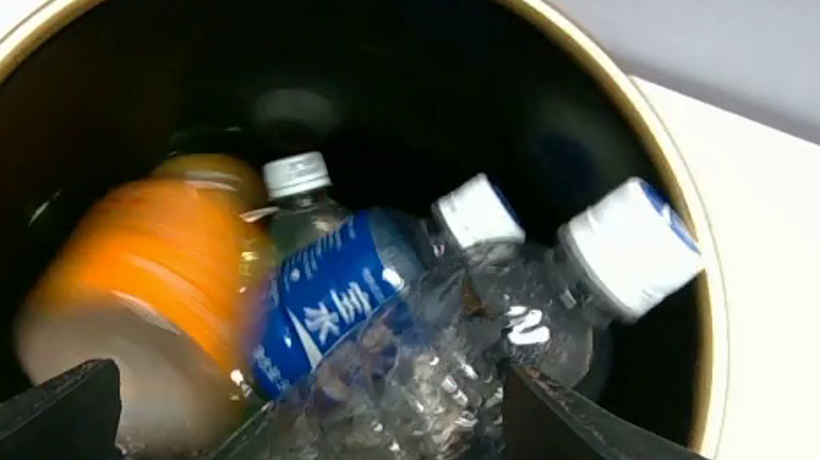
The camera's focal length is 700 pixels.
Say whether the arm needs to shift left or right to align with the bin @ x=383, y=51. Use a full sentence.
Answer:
With the gripper as reference, the bin @ x=383, y=51 sits to the right.
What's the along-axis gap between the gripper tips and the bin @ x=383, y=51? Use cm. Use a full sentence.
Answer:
The forward offset of the bin @ x=383, y=51 from the gripper's fingertips along the approach axis is 13.6 centimetres.
